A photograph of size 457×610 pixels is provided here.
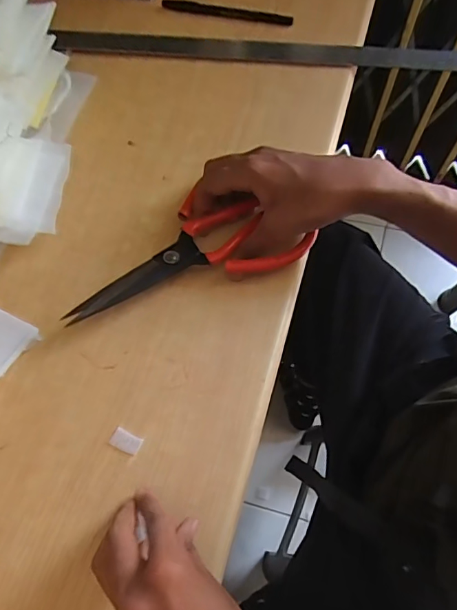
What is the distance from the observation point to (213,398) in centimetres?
36.0

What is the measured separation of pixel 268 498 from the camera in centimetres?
100.9

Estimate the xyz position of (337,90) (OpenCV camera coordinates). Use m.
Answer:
(0.112, -0.219, 0.502)

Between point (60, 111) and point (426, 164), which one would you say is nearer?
point (60, 111)

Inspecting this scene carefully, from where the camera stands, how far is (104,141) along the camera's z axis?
0.466m

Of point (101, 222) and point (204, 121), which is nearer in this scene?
point (101, 222)

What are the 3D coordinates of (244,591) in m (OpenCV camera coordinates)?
(0.034, 0.592, 0.893)

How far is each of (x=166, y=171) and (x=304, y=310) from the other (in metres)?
0.306

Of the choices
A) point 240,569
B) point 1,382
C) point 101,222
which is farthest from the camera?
point 240,569

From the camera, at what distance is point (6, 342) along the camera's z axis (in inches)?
14.69

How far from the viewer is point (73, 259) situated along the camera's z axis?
1.347 ft

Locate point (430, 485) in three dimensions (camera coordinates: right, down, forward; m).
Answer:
(0.181, 0.163, 0.402)

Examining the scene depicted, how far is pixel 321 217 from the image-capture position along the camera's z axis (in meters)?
0.362

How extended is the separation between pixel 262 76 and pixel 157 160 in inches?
5.72

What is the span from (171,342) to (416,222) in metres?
0.217

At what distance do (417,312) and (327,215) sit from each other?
339 millimetres

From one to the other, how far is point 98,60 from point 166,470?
42.9cm

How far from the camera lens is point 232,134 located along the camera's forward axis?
479 millimetres

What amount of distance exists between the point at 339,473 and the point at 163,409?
0.274 metres

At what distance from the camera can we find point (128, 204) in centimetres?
43.6

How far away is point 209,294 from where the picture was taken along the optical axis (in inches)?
15.43

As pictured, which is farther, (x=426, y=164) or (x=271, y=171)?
(x=426, y=164)

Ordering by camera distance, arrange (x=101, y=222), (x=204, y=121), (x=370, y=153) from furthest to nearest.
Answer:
(x=370, y=153), (x=204, y=121), (x=101, y=222)
